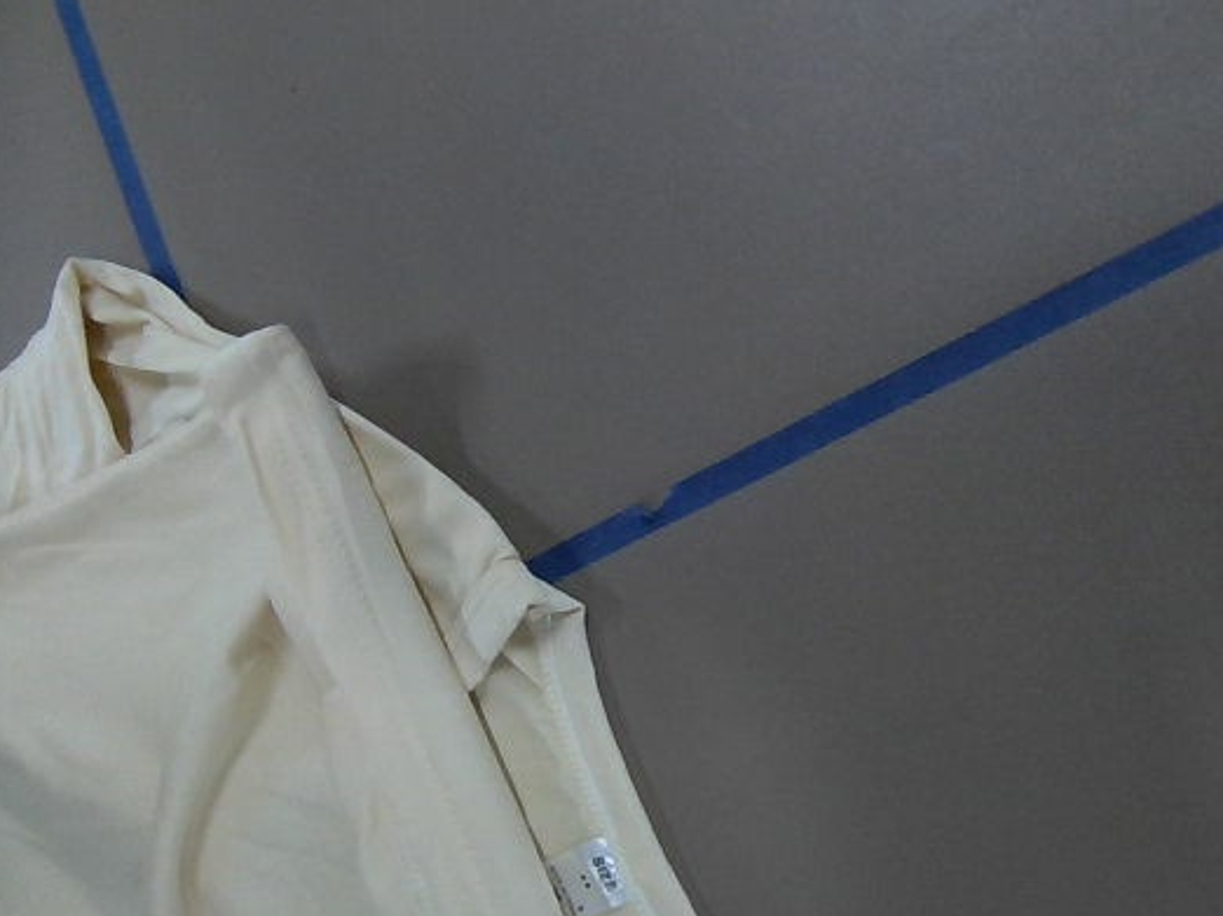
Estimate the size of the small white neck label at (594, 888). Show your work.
Actual span ~ 2.0 cm
Endpoints: (574, 849), (606, 912)
Span in pixels = sqrt((606 - 574)**2 + (912 - 849)**2) = 71 px
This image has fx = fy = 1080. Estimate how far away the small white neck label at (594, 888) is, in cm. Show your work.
Depth = focal length * actual span / span in pixels = 1080 * 2.0 / 71 = 30.4 cm
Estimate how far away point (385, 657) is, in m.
0.34
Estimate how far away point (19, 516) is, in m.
0.40
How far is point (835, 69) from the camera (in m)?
0.30
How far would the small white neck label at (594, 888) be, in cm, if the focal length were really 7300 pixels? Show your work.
Depth = focal length * actual span / span in pixels = 7300 * 2.0 / 71 = 205.6 cm
